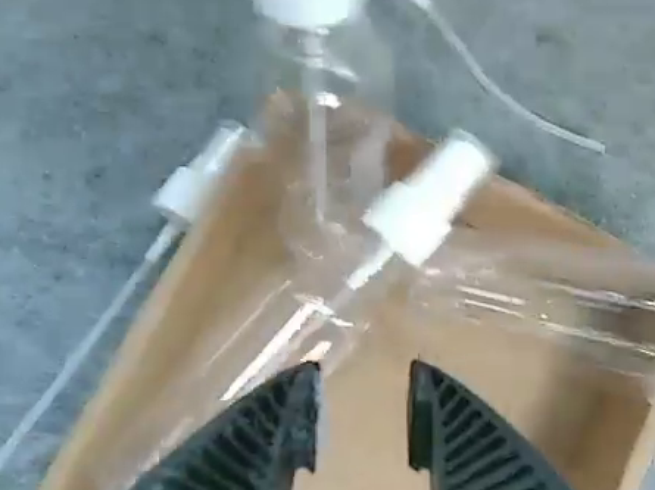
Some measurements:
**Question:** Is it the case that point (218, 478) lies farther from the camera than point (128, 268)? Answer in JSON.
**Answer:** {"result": false}

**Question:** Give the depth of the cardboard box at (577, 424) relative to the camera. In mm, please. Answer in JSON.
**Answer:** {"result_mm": 231}

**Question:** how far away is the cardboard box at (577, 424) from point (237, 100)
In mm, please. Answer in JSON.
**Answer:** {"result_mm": 175}

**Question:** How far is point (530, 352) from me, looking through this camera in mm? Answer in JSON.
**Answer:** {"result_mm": 237}

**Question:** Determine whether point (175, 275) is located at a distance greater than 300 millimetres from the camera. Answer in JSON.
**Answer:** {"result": false}

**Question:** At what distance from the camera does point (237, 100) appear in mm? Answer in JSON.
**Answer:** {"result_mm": 261}

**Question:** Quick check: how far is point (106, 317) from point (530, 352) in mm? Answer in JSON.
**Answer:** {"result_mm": 154}

